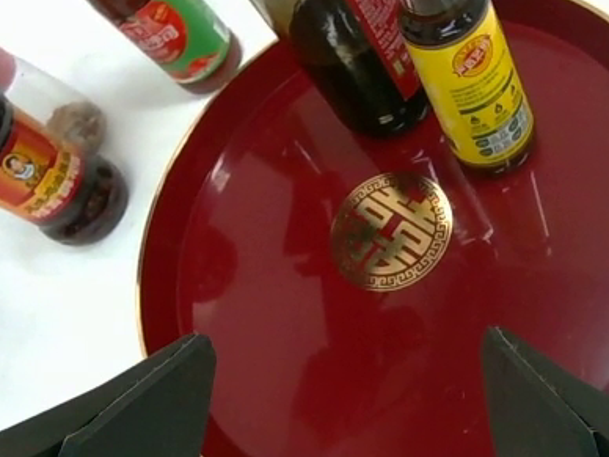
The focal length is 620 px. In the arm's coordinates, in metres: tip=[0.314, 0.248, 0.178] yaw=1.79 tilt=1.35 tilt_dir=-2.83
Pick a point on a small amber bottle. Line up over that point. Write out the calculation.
Small amber bottle: at (449, 22)
Going straight down, the gripper lands at: (492, 444)
Error right in the image ≈ 0.024 m, after correcting for the viewing angle (in raw pixels, the point is left of the landing spot)
Error up in the image ≈ 0.133 m
Image right, in the arm's axes = (cos(yaw), sin(yaw)) = (cos(1.79), sin(1.79)) = (-0.217, 0.976)
Image up, in the arm's axes = (-sin(yaw), cos(yaw)) = (-0.976, -0.217)
Move = error right × image right + error up × image up = 0.024 × (-0.217, 0.976) + 0.133 × (-0.976, -0.217) = (-0.135, -0.005) m
Goal = tip + move = (0.314, 0.248) + (-0.135, -0.005) = (0.179, 0.243) m
Distance to move = √((-0.135)² + (-0.005)²) = 0.135 m
Already lined up (within 0.02 m)? 0.135 ≥ 0.02, so no
